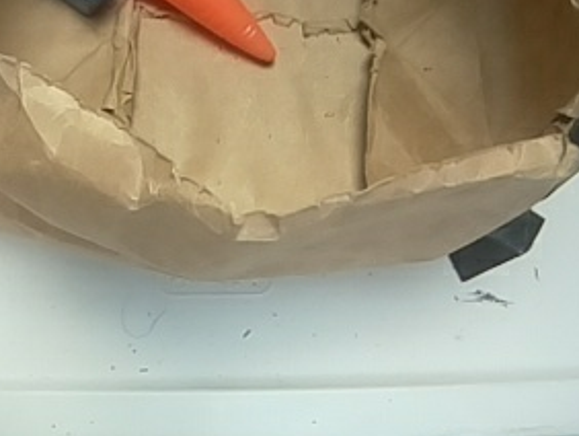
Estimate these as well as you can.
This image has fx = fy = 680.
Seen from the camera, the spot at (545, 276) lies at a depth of 33cm.
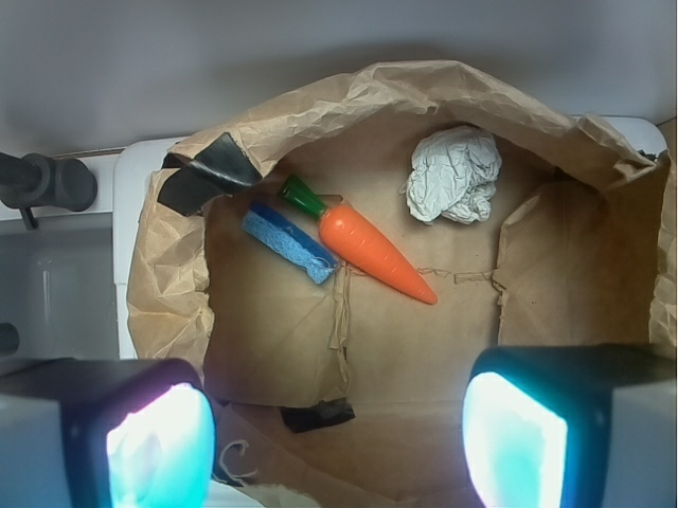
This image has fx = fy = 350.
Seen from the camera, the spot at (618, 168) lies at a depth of 13cm.
